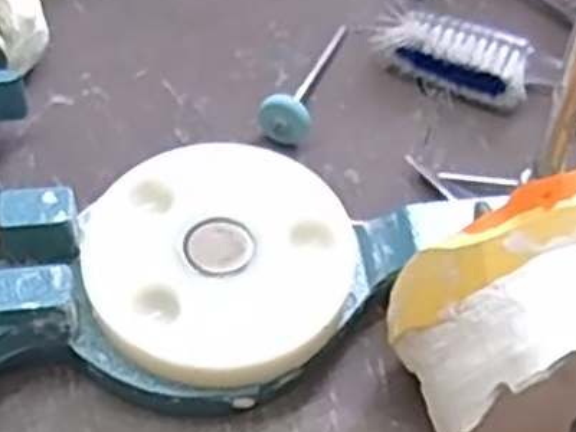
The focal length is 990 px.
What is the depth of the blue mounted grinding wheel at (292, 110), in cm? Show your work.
Edges: (343, 25), (293, 149)
Real span ≈ 3.4 cm
Span in pixels = sqrt((343 - 293)^2 + (149 - 25)^2) = 134 px
Distance from the camera = focal length * real span / span in pixels = 990 * 3.4 / 134 = 25.1 cm
